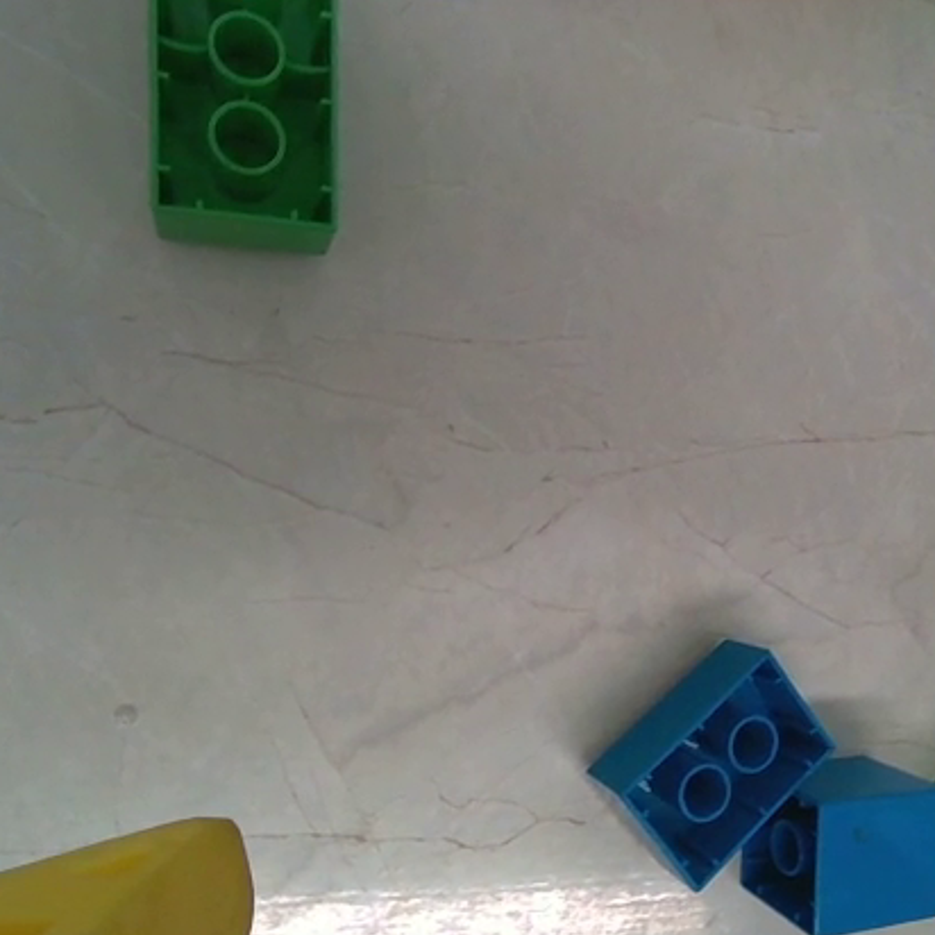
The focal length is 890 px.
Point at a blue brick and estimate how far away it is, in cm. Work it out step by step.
Pixel: (729, 743)
Edges: (663, 699), (771, 813)
Span in the image = √((771 - 663)² + (813 - 699)²) = 157 px
Physical span ≈ 3.6 cm
Depth = focal length × physical span / span in the image = 890 × 3.6 / 157 = 20.4 cm
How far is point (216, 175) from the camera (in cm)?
16.1
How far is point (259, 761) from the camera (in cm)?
18.4
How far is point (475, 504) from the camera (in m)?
0.20
